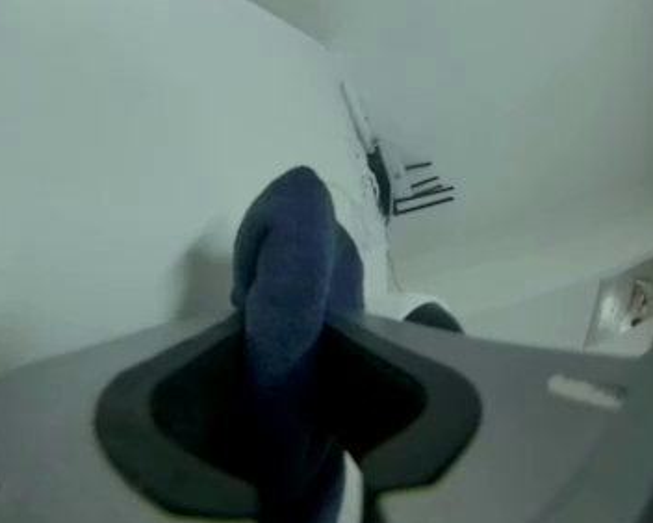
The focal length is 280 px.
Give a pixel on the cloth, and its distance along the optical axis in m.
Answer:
[292,247], 0.090 m

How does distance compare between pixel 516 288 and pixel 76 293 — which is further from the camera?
pixel 516 288

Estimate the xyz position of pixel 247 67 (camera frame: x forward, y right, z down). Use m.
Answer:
(0.204, -0.068, -0.174)

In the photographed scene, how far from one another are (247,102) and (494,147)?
3.468ft

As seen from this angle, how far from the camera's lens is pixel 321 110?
0.436 meters

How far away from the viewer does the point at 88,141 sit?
2.80 inches

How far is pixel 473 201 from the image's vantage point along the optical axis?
1082 mm

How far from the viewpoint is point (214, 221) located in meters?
0.139

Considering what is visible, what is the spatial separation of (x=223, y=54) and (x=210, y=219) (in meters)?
0.144

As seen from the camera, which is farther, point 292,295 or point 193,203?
point 193,203

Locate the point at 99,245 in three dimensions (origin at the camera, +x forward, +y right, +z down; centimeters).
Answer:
(7.7, -7.6, -0.1)

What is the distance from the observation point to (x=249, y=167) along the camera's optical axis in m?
0.182

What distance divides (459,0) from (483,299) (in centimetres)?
109.4

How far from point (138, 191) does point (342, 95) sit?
80.2 centimetres

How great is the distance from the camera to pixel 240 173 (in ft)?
0.554

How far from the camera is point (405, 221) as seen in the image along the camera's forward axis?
1175 millimetres

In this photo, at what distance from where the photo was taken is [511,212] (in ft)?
3.567

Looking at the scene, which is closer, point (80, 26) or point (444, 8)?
point (80, 26)
